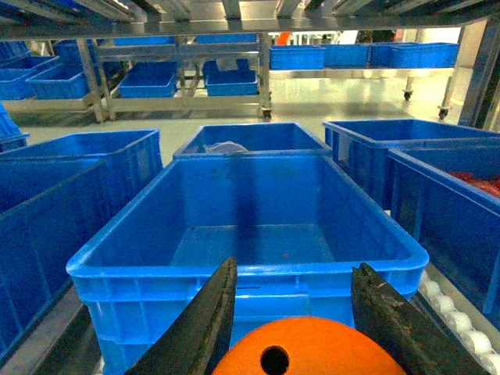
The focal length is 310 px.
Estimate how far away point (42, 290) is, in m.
0.478
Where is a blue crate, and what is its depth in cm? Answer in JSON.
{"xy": [251, 269], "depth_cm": 27.3}
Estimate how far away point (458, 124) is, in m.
0.977
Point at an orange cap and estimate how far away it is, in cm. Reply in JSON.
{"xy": [308, 347], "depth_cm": 6.5}
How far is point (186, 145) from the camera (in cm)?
80.4
